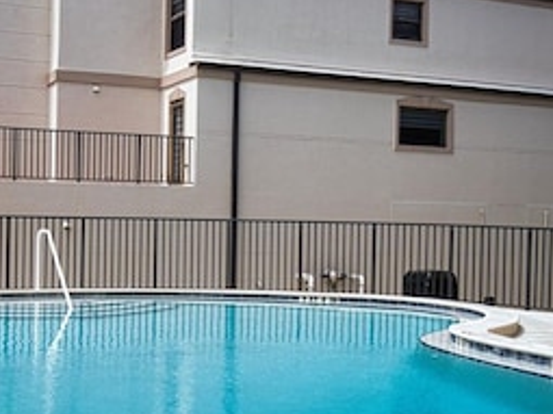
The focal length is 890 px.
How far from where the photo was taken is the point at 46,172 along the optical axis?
16714 mm

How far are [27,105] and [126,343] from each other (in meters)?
8.61

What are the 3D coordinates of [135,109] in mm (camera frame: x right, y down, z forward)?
(-2777, -1911, 17275)

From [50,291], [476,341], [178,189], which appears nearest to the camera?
[476,341]

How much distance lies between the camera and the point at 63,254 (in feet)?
49.7

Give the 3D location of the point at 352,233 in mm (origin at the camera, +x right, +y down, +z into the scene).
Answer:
(1437, 505, 17301)

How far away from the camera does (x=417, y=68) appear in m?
18.4

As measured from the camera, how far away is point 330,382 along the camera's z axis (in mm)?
8127

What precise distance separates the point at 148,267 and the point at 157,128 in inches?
117

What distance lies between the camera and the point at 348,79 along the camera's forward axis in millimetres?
17289

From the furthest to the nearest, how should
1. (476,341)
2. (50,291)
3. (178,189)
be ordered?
(178,189), (50,291), (476,341)

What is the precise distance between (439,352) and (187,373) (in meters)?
2.66

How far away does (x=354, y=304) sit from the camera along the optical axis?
13234 millimetres

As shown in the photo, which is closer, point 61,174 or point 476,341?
point 476,341

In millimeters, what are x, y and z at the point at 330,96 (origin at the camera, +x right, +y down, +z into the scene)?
(1015, -2121, 17229)

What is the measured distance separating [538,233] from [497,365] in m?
11.2

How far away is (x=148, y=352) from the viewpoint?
9354mm

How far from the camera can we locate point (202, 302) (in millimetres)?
13246

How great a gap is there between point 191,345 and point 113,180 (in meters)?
6.64

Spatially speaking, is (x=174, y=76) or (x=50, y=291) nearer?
(x=50, y=291)

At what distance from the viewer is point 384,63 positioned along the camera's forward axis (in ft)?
59.3

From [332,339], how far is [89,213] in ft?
20.2
